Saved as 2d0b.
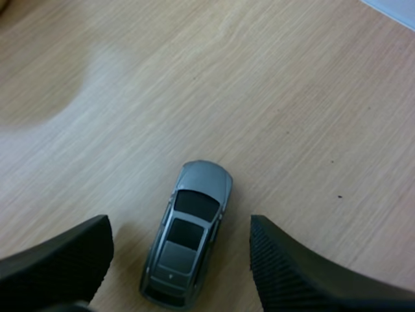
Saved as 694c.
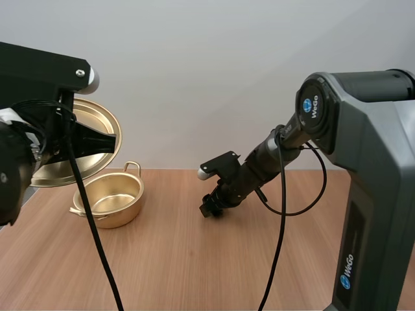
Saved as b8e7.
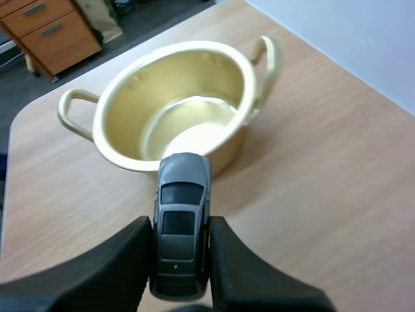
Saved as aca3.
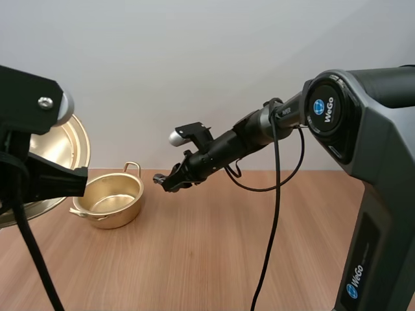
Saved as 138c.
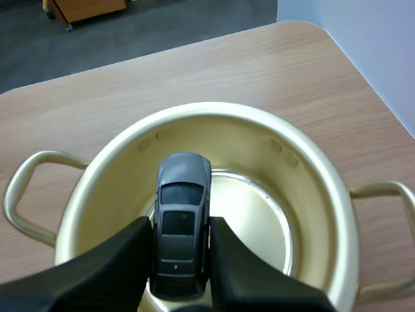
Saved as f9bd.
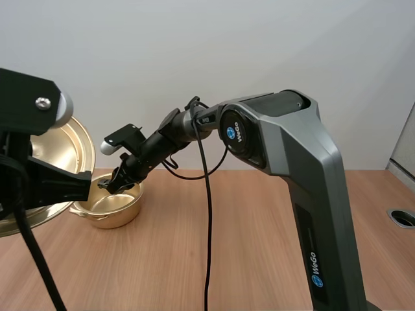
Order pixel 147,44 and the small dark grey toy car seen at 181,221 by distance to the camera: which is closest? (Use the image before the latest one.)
small dark grey toy car seen at 181,221
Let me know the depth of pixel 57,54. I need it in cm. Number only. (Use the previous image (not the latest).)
163.0
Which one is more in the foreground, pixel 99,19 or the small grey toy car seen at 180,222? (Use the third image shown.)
small grey toy car seen at 180,222
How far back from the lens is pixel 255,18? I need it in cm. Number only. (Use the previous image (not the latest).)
154.6
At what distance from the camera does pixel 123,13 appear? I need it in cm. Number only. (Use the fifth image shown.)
178.3
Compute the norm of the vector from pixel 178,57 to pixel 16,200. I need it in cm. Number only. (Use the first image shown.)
10.2
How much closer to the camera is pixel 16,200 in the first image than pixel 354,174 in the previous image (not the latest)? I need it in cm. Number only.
10.0
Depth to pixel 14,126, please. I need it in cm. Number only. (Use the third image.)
40.3
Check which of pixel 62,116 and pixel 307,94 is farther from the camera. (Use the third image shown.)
pixel 307,94
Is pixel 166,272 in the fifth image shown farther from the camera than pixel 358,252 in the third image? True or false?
false
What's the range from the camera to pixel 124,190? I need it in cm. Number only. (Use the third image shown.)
28.0
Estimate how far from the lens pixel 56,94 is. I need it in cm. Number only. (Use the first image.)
12.7
